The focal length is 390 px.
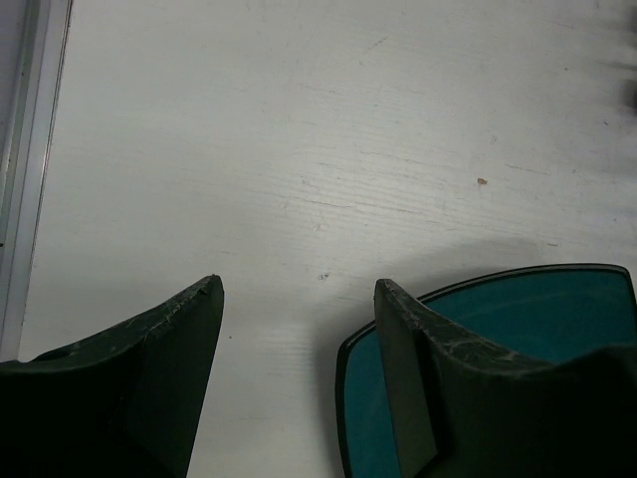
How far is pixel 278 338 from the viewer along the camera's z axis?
0.744 ft

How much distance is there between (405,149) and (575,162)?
126mm

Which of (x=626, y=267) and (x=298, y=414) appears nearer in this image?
(x=298, y=414)

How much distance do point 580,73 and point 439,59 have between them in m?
0.106

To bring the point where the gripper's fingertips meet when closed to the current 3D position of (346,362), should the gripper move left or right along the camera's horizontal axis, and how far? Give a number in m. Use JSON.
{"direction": "right", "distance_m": 0.025}

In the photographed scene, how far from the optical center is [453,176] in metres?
0.248

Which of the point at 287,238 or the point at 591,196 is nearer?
the point at 287,238

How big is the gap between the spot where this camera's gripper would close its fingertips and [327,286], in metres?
0.085

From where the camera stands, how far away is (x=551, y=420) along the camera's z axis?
4.4 centimetres

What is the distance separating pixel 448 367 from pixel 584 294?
0.703 feet

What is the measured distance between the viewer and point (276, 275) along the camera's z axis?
227 mm

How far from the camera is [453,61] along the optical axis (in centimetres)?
24.8

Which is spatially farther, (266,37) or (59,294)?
(266,37)

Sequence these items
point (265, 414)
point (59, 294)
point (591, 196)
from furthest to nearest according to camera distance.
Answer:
point (591, 196) → point (265, 414) → point (59, 294)

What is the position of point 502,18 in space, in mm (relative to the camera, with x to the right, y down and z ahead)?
(126, -148, 255)

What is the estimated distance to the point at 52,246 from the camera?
204 millimetres

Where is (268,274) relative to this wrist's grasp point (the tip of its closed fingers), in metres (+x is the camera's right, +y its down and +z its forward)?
(-0.019, 0.001, 0.076)

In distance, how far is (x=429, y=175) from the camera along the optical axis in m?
0.245

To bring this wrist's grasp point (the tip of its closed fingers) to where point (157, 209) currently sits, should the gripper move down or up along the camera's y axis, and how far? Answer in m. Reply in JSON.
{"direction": "up", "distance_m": 0.035}

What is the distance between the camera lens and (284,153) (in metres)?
0.228

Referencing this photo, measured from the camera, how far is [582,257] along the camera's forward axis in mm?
267

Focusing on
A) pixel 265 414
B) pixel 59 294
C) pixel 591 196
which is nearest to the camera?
pixel 59 294

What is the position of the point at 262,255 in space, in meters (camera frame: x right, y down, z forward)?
(-0.028, 0.007, 0.225)

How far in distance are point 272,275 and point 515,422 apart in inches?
7.16

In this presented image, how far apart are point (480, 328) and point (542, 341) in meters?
0.044

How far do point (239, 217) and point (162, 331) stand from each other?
135 millimetres

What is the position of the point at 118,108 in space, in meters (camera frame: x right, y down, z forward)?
(-0.104, -0.073, 0.211)
